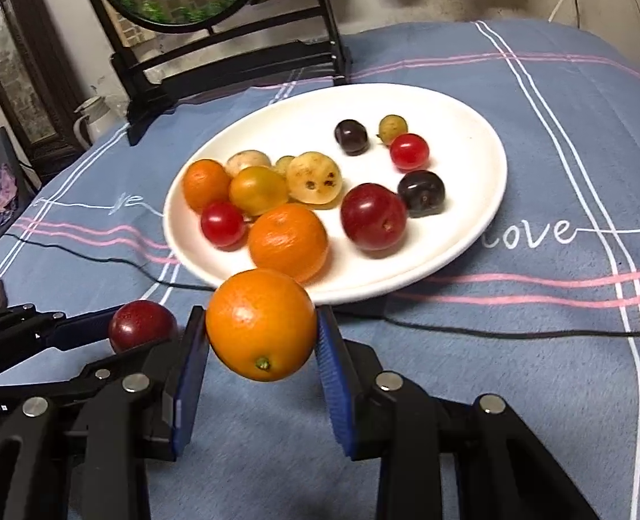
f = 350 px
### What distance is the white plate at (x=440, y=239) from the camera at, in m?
0.204

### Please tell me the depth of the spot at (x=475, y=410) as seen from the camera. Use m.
0.074

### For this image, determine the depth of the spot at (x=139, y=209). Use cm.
30.4

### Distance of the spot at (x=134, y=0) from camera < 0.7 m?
Yes.

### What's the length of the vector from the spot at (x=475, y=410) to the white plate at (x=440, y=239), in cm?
14.2

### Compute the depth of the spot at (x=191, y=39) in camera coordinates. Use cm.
103.1

